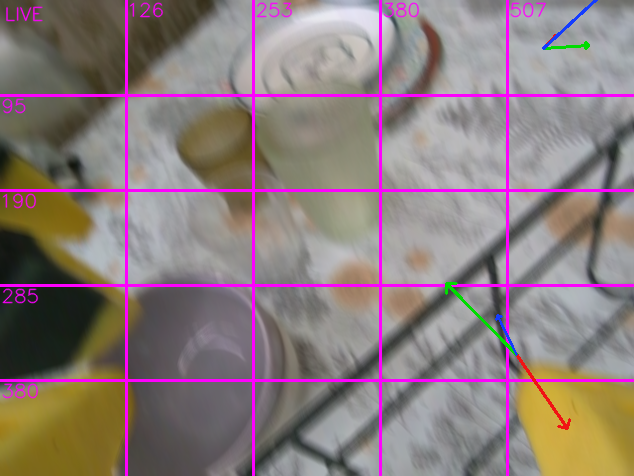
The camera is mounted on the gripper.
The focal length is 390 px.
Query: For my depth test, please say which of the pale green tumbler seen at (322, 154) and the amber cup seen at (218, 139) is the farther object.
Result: The amber cup
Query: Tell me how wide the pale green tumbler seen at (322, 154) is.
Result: Approx. 7.1 cm
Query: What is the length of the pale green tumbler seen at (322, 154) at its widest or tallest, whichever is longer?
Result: Approx. 12.6 cm
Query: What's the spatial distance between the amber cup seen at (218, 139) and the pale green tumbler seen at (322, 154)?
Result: Approx. 14.3 cm
